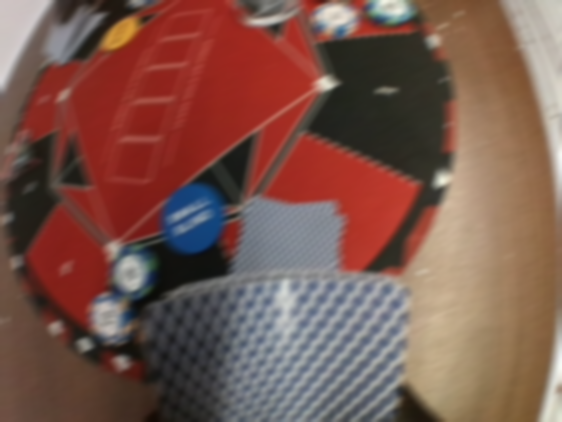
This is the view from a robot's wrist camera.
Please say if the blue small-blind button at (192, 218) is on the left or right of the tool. left
